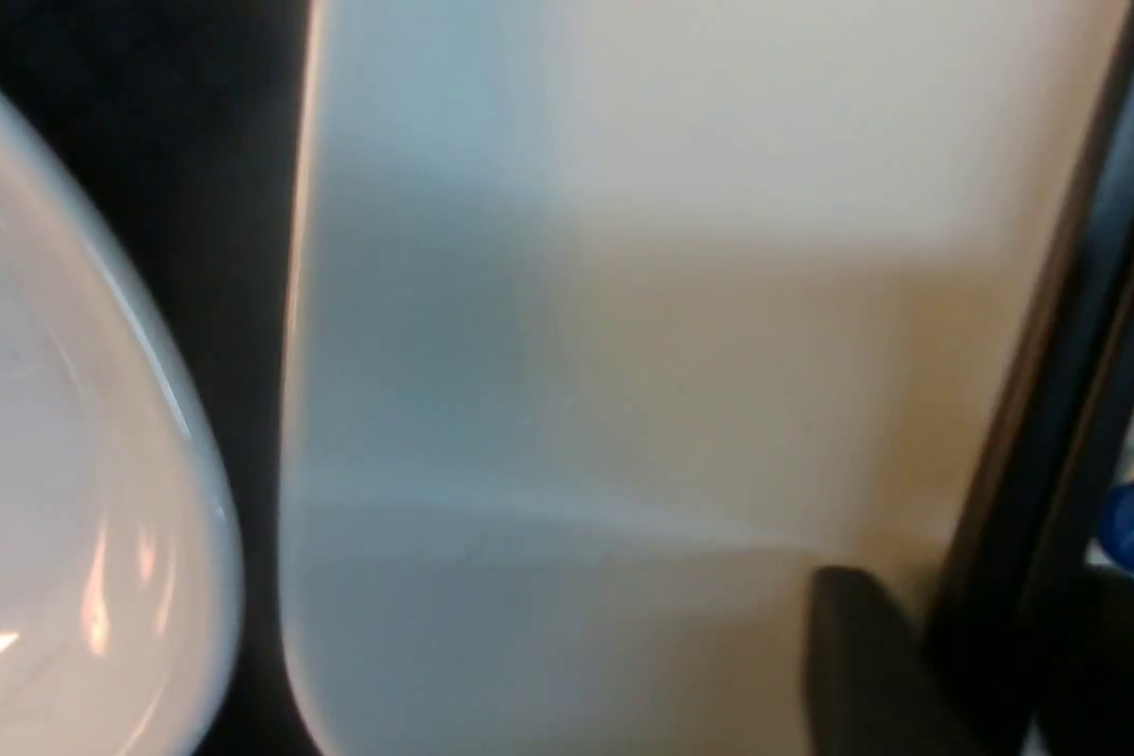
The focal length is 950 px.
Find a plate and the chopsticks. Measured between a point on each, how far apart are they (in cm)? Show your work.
Plate: pixel (608, 314), depth ≈ 11.1 cm
Chopsticks: pixel (1096, 264), depth ≈ 9.8 cm
Difference across the image ≈ 5.0 cm
Depth difference = 11.1 - 9.8 = 1.3 cm
Total distance = √(difference across the image² + depth difference²) = √(5.0² + 1.3²) = 5.2 cm
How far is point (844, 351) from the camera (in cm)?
11.1
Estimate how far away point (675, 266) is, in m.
0.11
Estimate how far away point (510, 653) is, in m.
0.12
